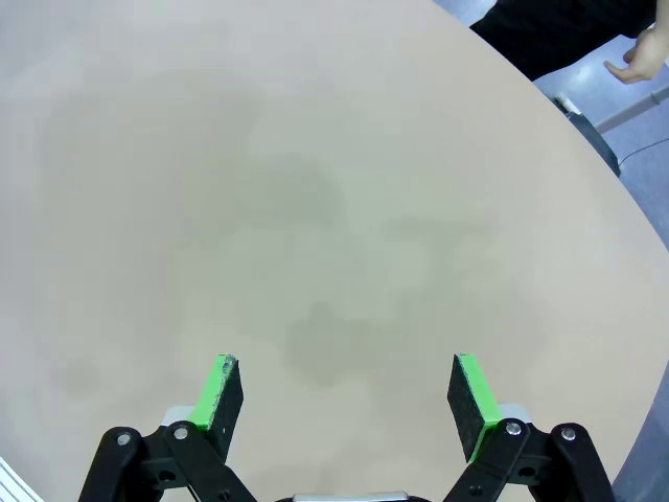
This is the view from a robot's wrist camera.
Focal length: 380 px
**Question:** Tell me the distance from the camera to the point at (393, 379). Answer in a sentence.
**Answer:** The point at (393, 379) sits 10.2 in from the camera.

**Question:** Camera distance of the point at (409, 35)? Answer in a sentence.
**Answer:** The point at (409, 35) sits 11.7 in from the camera.

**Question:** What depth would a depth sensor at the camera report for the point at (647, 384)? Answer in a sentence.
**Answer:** Relative to the camera, the point at (647, 384) sits at a depth of 12.1 in.

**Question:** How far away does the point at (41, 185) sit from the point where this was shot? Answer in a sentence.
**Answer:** In camera coordinates, the point at (41, 185) has a depth of 9.0 in.

